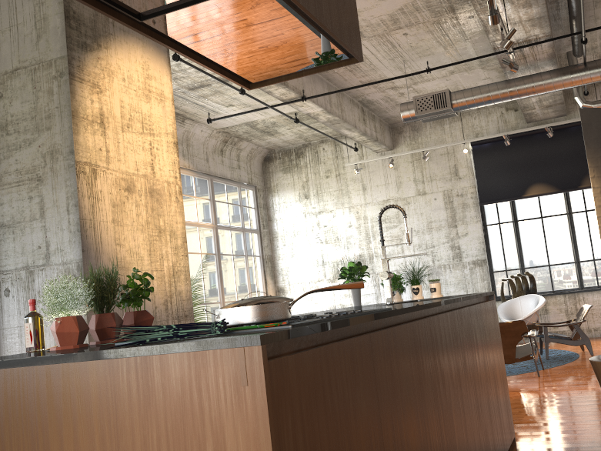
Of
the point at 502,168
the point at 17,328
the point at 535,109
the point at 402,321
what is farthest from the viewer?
the point at 502,168

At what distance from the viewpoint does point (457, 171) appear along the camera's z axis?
15318 millimetres

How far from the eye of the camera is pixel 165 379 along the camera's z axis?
1.83m

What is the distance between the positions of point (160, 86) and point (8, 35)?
4.74ft

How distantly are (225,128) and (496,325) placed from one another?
33.1 ft

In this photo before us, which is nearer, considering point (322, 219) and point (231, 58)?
point (231, 58)

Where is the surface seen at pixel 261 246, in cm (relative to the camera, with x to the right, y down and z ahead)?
(-96, 52, 1671)

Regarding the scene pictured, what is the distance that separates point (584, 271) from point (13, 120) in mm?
12093

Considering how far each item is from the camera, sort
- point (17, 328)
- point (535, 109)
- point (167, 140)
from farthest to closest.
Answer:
1. point (535, 109)
2. point (167, 140)
3. point (17, 328)

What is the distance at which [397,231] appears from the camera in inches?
621

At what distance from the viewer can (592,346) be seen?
12280 mm

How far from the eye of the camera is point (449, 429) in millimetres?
3480

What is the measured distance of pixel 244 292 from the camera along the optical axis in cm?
1559

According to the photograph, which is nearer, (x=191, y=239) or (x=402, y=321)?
(x=402, y=321)

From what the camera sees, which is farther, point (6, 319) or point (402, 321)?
point (6, 319)

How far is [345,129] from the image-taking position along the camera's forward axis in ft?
44.4

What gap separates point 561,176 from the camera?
14.4m

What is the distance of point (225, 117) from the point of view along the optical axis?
1161 cm

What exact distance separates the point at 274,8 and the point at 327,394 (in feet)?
5.15

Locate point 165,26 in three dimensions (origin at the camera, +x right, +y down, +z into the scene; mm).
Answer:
(-561, -824, 2825)

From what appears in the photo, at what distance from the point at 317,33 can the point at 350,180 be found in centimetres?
1328

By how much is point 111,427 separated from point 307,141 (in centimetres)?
1503

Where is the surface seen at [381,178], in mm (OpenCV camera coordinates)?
(1899, -1112, 16022)
